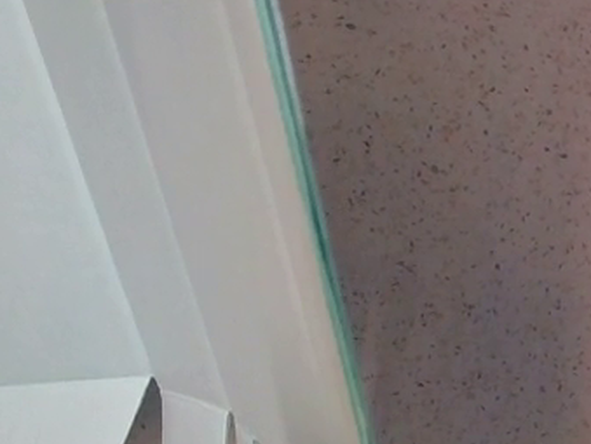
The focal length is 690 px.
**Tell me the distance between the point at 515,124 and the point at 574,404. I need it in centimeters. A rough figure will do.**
Approx. 16 cm.

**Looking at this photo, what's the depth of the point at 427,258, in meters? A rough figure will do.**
Approx. 0.35 m.

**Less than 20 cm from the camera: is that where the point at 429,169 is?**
No.

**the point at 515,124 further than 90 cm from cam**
No.

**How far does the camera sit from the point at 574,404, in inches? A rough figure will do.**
Approx. 14 in.

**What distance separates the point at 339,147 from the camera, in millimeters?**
Approx. 346 mm.

